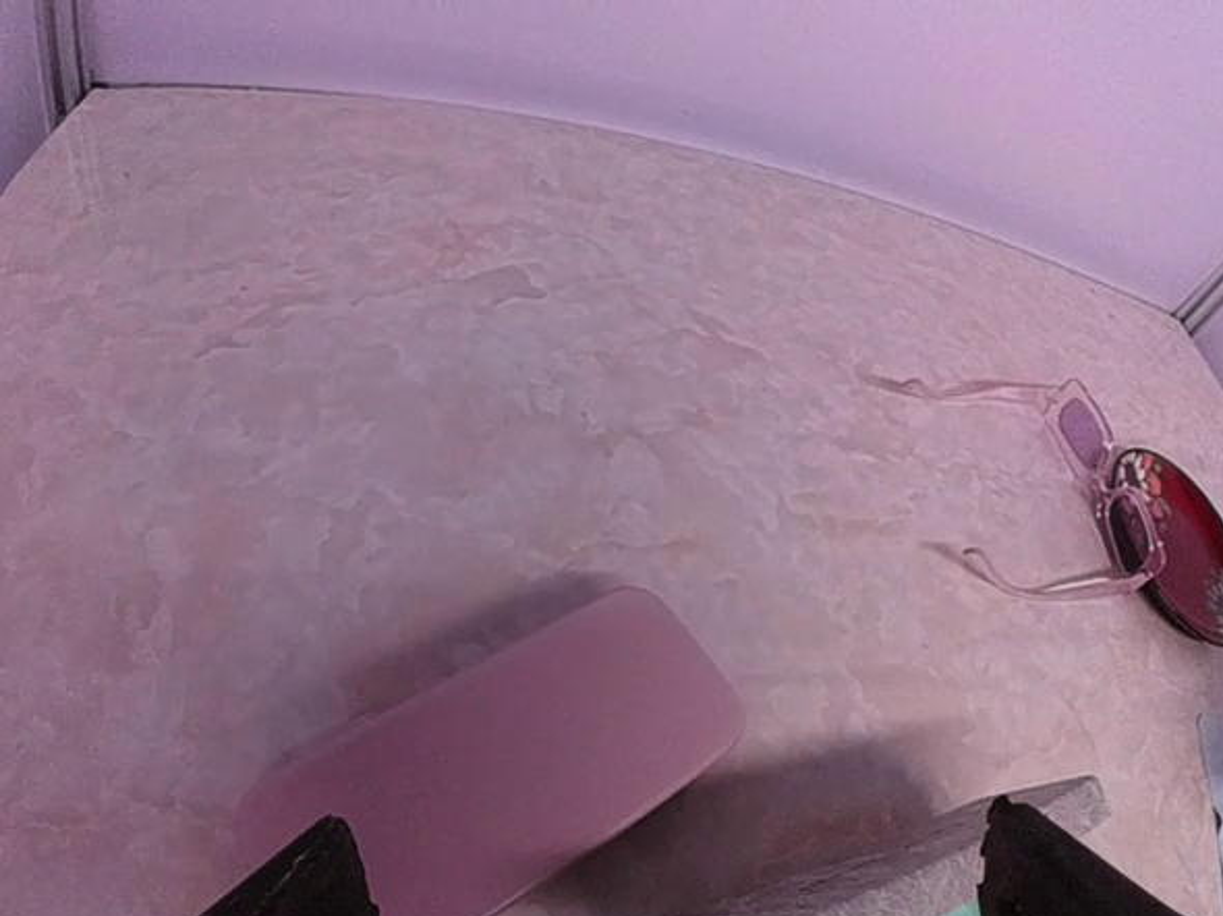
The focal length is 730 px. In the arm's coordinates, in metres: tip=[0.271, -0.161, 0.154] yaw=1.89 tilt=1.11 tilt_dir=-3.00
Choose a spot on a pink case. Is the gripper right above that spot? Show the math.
Pink case: pixel (519, 765)
Where the gripper would land: (521, 912)
Gap right in the image ≈ -0.008 m
Gap up in the image ≈ 0.043 m
Image right, in the arm's axes = (cos(yaw), sin(yaw)) = (cos(1.89), sin(1.89)) = (-0.314, 0.949)
Image up, in the arm's axes = (-sin(yaw), cos(yaw)) = (-0.949, -0.314)
Move = gap right × image right + gap up × image up = -0.008 × (-0.314, 0.949) + 0.043 × (-0.949, -0.314) = (-0.038, -0.021) m
Goal = tip + move = (0.271, -0.161) + (-0.038, -0.021) = (0.233, -0.182) m
Length of the move = √((-0.038)² + (-0.021)²) = 0.043 m
Lined up (within 0.02 m)? 0.043 ≥ 0.02, so no
